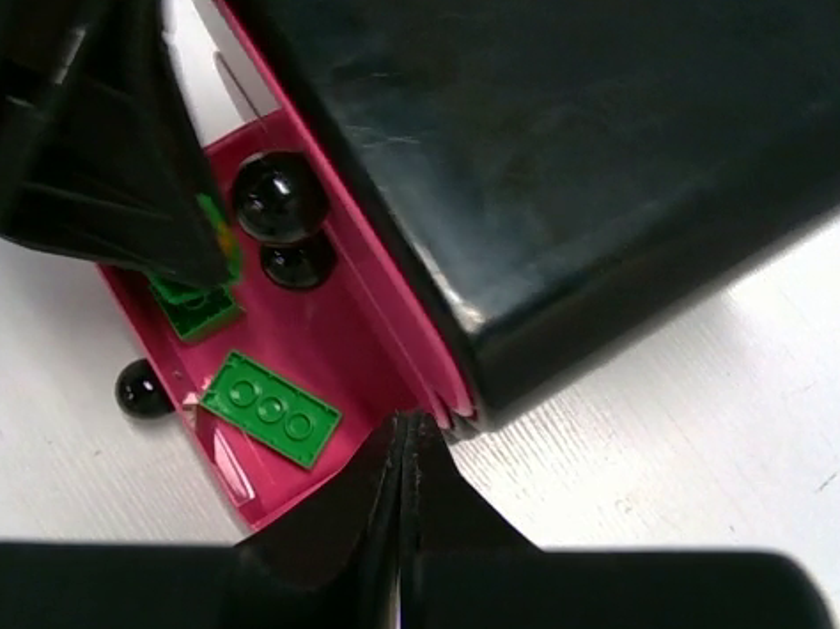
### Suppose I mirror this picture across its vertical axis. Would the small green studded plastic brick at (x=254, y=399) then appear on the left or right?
right

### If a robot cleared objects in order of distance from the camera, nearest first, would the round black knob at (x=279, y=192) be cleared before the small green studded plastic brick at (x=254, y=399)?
yes

